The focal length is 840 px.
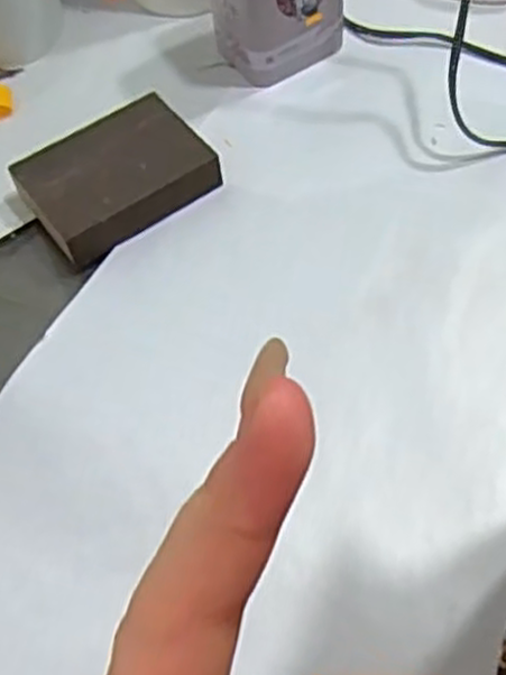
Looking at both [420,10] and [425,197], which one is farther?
[420,10]

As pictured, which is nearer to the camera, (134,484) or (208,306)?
(134,484)

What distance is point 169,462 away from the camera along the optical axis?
0.390 metres

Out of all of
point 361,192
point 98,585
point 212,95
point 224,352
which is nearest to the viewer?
point 98,585

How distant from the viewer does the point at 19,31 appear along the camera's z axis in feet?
1.755

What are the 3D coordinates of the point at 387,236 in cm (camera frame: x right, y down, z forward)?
(7.2, -5.4, 44.4)

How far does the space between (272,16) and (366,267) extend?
16.6 centimetres

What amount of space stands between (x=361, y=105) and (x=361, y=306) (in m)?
0.150

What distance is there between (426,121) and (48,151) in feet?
0.727

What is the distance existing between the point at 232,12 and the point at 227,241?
0.470 feet

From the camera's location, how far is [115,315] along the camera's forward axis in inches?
16.84

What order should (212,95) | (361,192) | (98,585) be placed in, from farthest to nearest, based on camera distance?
(212,95) → (361,192) → (98,585)

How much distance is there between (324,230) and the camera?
0.455 metres

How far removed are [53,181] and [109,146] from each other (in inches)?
1.50

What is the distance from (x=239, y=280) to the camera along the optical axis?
444 millimetres

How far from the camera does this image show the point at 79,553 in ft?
1.217

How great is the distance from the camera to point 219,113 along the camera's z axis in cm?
51.0

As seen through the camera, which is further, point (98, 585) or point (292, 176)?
point (292, 176)

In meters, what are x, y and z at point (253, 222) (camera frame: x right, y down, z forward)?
(0.000, -0.064, 0.464)

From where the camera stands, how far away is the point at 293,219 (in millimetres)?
463

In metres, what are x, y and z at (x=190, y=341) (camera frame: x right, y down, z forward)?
(-0.031, 0.002, 0.421)

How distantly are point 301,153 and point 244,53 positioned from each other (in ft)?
0.257

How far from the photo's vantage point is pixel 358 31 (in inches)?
21.09
